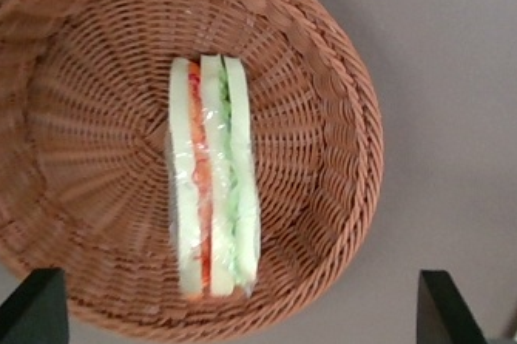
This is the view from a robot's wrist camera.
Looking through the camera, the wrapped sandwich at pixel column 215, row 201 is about 35.3 cm away.
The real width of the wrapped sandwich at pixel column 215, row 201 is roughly 4.9 cm.
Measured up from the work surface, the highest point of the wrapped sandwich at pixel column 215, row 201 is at 12.3 cm.
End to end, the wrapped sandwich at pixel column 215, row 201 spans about 14.8 cm.
